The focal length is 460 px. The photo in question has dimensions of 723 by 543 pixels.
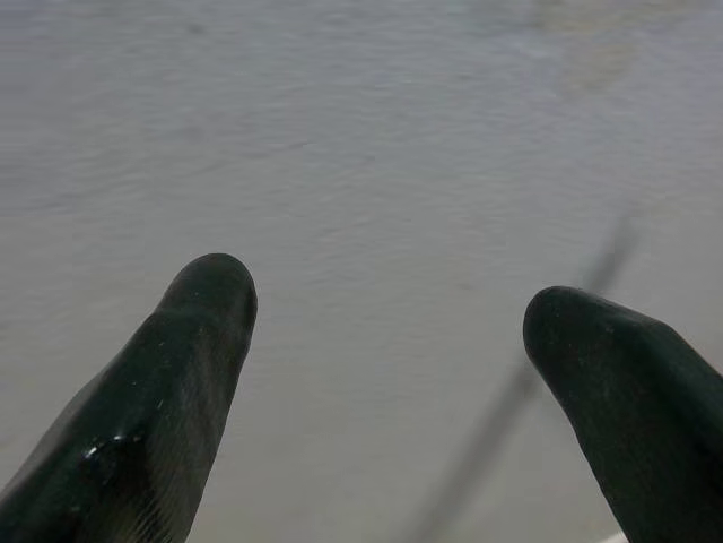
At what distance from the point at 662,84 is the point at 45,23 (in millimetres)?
228

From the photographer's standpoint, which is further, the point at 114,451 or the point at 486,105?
the point at 486,105

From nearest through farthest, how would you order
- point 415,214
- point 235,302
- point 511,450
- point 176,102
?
point 235,302, point 176,102, point 415,214, point 511,450

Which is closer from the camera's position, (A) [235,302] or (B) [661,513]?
(B) [661,513]

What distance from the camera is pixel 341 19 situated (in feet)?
0.457

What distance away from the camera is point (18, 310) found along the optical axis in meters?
0.157

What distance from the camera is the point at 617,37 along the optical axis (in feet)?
0.588

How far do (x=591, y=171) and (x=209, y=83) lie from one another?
0.175m

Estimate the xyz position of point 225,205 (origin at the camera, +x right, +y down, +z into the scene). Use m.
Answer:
(-0.048, -0.021, 0.161)

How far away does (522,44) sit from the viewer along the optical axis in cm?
16.6

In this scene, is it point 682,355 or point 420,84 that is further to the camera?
point 420,84

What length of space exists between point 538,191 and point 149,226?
0.165 metres

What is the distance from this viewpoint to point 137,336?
6.8 cm

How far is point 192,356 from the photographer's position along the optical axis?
6.7 cm

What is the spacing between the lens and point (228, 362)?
8.4 centimetres

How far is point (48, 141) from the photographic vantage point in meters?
0.130

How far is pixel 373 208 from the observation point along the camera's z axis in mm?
185

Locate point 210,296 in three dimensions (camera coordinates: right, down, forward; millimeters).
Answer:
(-27, 6, 82)

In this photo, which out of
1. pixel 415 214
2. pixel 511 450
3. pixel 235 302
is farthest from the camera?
pixel 511 450

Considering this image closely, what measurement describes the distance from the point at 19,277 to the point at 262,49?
0.355 feet

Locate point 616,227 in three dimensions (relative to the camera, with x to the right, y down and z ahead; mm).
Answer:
(138, -20, 250)

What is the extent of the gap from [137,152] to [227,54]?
0.040 metres

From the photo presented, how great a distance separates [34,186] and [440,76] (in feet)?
0.439
